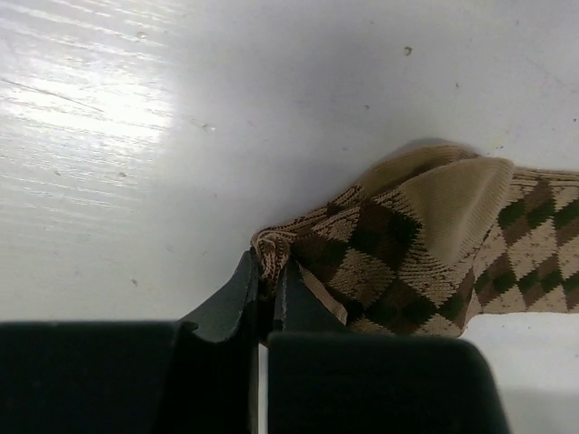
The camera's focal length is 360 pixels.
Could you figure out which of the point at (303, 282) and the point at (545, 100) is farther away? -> the point at (545, 100)
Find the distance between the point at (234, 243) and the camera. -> about 15.3 cm
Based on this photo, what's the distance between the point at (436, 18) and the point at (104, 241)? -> about 14.9 cm
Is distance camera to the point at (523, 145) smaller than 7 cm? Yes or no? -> no
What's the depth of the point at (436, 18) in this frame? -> about 11.9 cm
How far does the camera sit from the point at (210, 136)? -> about 12.8 cm
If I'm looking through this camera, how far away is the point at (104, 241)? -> about 14.4 cm
